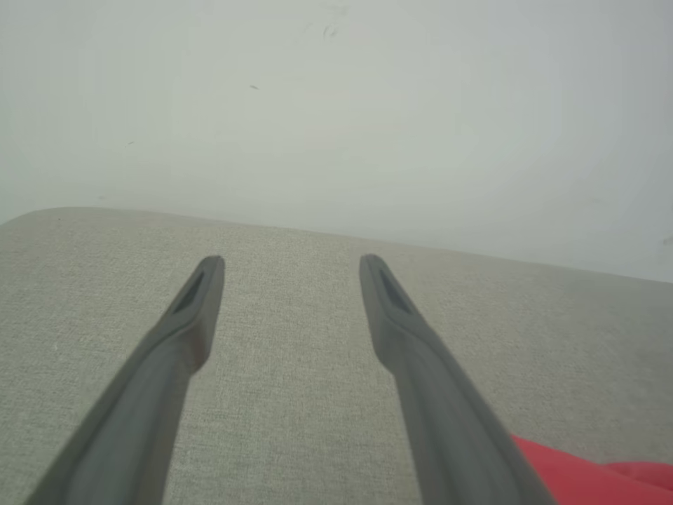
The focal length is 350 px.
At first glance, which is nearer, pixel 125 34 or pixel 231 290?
pixel 231 290

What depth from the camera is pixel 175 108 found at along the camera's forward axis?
0.546 m

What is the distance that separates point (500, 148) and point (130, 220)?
0.602m

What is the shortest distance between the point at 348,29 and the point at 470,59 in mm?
196

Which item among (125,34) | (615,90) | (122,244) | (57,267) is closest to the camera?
(57,267)

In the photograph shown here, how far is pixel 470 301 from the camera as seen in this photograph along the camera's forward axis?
391 millimetres

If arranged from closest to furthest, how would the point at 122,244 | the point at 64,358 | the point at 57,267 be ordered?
the point at 64,358, the point at 57,267, the point at 122,244

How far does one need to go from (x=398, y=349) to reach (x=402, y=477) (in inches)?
7.12

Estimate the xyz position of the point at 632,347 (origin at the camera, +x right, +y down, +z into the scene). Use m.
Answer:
(0.304, 0.098, 0.373)

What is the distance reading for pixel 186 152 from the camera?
58.3 centimetres

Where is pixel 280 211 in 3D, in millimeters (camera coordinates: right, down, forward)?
(-106, -79, 645)

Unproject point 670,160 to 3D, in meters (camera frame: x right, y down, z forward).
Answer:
(0.607, -0.166, 0.647)

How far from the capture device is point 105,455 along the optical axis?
0.167 feet

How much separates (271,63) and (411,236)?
15.67 inches

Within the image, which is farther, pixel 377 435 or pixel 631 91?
pixel 631 91

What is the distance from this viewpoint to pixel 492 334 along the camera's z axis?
34.7 centimetres

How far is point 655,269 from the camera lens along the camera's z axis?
76.9cm

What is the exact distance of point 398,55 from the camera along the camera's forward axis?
52.9cm

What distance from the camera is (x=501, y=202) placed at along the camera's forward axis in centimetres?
66.7

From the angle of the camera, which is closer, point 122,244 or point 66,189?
point 122,244

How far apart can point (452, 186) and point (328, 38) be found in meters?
0.330

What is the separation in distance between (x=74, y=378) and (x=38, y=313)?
0.087 meters

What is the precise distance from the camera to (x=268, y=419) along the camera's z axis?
0.227 meters
